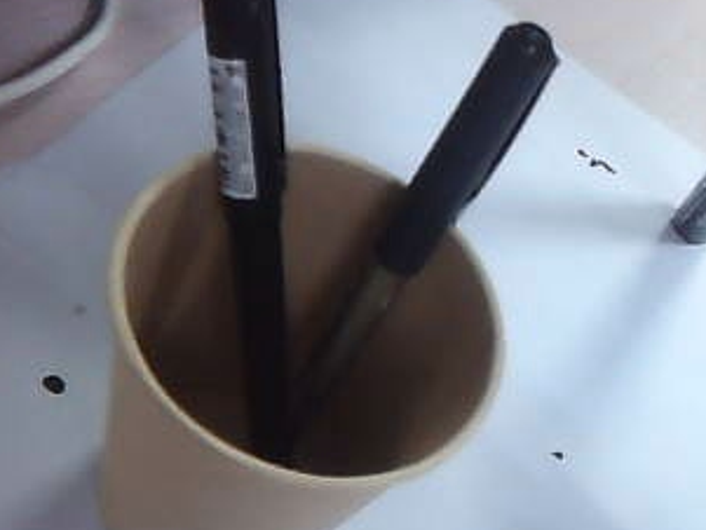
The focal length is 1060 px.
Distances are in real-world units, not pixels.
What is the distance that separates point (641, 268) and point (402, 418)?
168 mm

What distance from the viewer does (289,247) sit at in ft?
0.784

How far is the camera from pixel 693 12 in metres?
0.476

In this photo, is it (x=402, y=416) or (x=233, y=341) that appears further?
(x=233, y=341)

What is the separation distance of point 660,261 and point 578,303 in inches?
1.84

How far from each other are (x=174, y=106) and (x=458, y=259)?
0.148 m

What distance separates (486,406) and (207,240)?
6.8 centimetres

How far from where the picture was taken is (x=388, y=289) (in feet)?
0.744

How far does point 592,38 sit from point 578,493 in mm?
209

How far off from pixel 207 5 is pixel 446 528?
6.27 inches

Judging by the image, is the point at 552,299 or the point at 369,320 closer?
the point at 369,320

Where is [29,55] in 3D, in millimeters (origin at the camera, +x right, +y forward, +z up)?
(-93, 333, 61)

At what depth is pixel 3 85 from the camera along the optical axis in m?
0.314

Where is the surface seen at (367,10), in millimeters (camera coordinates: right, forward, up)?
(6, 397, 93)

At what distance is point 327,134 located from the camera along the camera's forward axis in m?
0.356

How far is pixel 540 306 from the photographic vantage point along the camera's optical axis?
1.136 ft

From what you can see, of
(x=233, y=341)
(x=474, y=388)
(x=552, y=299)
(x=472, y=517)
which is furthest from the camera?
(x=552, y=299)

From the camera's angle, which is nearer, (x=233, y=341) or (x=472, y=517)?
(x=233, y=341)

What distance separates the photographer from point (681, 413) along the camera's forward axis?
0.341 metres

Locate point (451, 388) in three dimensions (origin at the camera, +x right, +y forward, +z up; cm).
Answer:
(2.0, 21.9, -2.6)

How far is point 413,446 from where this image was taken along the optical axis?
22.1cm

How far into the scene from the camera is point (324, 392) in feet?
0.806

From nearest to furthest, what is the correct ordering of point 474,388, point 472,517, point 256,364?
point 474,388
point 256,364
point 472,517
